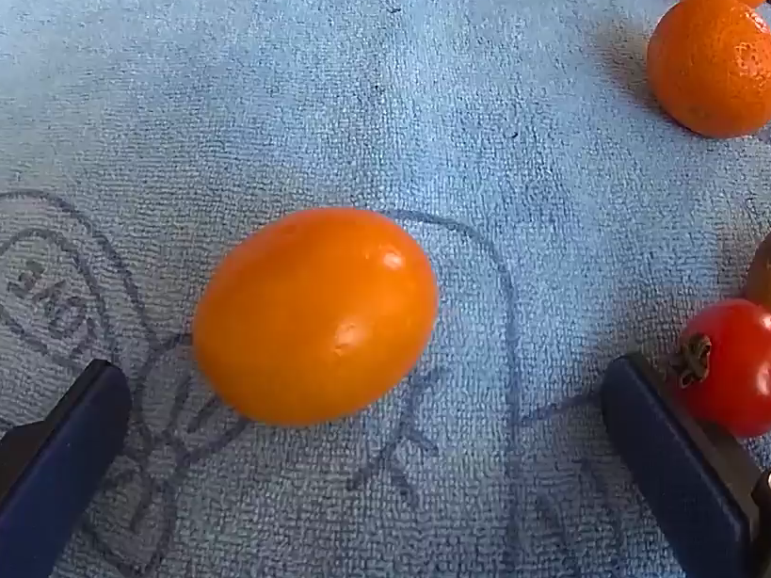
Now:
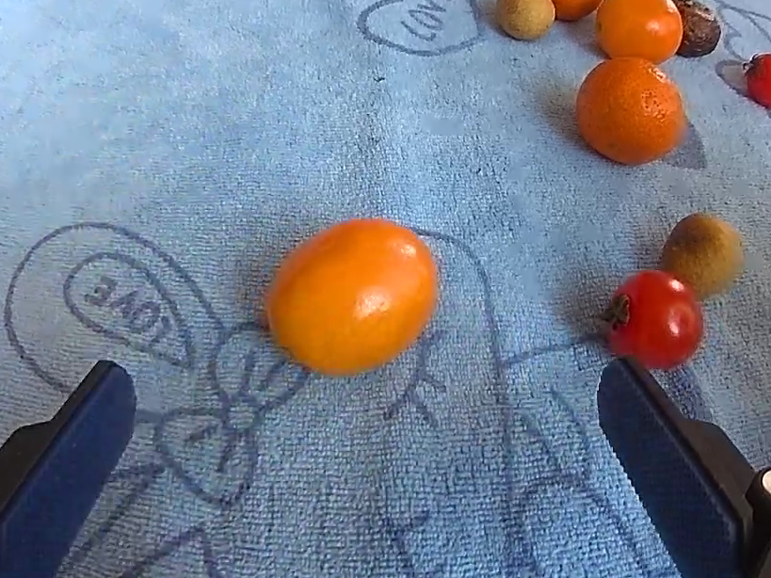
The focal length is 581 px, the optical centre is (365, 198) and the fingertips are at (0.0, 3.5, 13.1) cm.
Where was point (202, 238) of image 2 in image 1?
[146, 215]
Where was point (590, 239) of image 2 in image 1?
[658, 241]
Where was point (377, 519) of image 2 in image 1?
out of view
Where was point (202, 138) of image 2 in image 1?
[166, 84]
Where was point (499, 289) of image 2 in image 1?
[528, 309]
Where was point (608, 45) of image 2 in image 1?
out of view
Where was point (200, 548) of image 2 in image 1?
out of view
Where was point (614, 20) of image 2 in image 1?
out of view
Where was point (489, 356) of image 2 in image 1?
[504, 408]
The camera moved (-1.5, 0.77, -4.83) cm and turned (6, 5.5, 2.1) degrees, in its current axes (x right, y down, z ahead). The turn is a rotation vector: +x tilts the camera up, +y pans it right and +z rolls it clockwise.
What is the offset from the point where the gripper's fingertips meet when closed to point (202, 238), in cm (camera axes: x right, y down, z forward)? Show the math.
In image 1: (146, 215)
Lens distortion: small
Without the rotation = (146, 215) rotated by (-6, -5.5, -2.1) degrees = (79, 288)
Disparity in x = 79 - 202 = -123 px
Pixels from centre = 79 - 365 = -286 px
Depth = (focal length · move right - pixels from centre · move ahead) / disparity = (581 · (-1.5) - (-286) · (-4.83)) / (-123) = (-871.5 - 1381.38) / (-123) = -2252.88 / (-123) = 18.3 cm
Right of the camera ≈ -5.3 cm
Down from the camera ≈ 1.3 cm
From the fingertips = (right, down, depth) - fingertips = (-5.3, 1.3, 18.3) - (0.0, 3.5, 13.1) = (-5.3, -2.2, 5.2) cm
Between the fingers? no
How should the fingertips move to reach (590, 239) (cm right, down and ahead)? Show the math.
In image 1: (658, 241)
Lens distortion: large, but it has little effect on this depth
Without the rotation = (658, 241) rotated by (-6, -5.5, -2.1) degrees = (596, 290)
Disparity in y = 290 - 239 = 51 px
Pixels from centre = 290 - 198 = 92 px
Depth = (focal length · move down - pixels from centre · move ahead) / disparity = (581 · 0.77 - 92 · (-4.83)) / 51 = (447.37 - (-444.36)) / 51 = 891.73 / 51 = 17.5 cm
Right of the camera ≈ 7.2 cm
Down from the camera ≈ 1.3 cm
From the fingertips = (right, down, depth) - fingertips = (7.2, 1.3, 17.5) - (0.0, 3.5, 13.1) = (7.2, -2.2, 4.4) cm
Between the fingers? no
